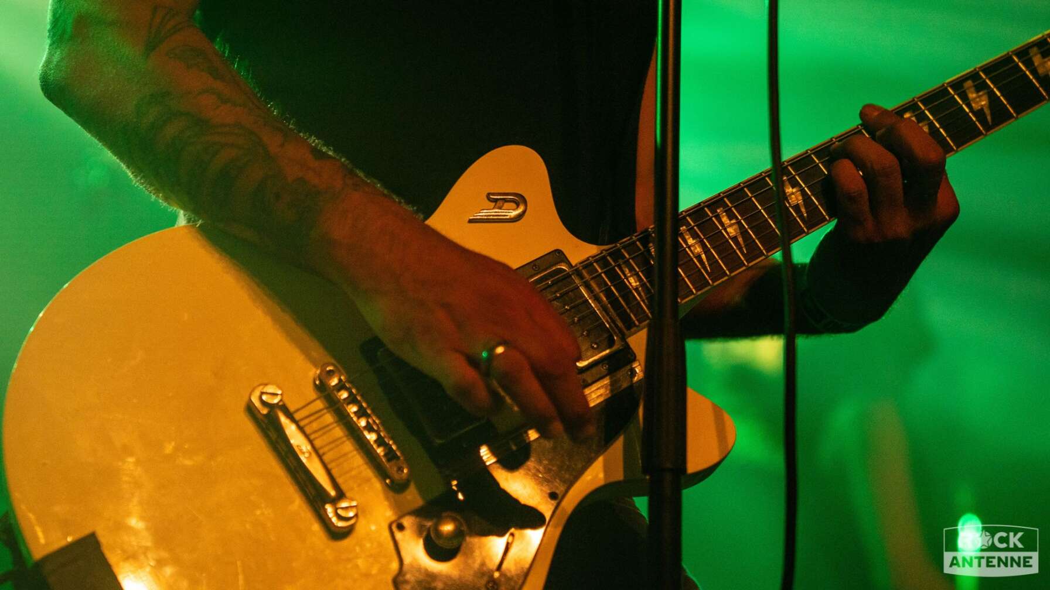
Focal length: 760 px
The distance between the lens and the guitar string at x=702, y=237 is 44.2 centimetres.
